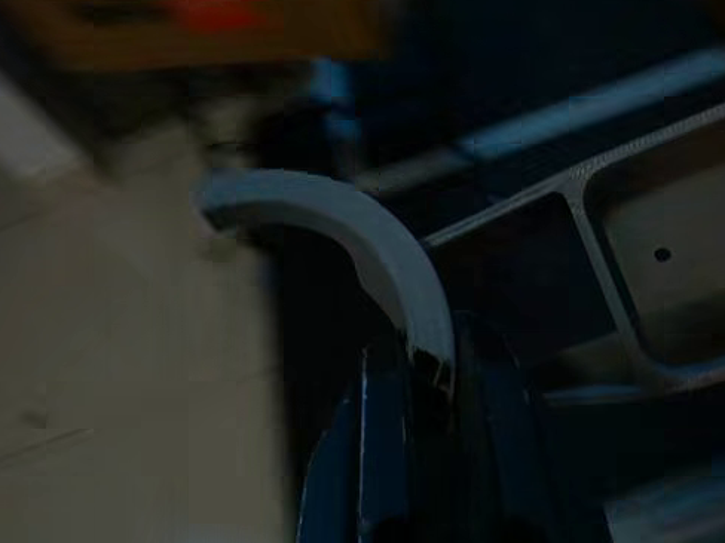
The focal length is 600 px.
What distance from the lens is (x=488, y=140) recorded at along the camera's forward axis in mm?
994

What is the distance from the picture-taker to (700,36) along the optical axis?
95.0 cm

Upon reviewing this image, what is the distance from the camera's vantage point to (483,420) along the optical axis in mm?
77

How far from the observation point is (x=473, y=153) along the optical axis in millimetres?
979

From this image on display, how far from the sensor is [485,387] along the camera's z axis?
0.271ft

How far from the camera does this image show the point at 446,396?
0.090m

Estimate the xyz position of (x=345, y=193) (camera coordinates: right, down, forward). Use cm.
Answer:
(-0.3, -1.5, 11.4)

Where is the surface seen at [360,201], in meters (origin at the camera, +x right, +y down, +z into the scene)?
(0.000, -0.013, 0.113)

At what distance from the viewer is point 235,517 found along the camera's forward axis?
37.25 inches

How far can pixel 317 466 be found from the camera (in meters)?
0.078

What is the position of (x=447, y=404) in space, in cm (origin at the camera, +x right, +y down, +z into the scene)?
(1.3, 2.0, 9.0)

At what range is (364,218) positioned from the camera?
4.30 inches
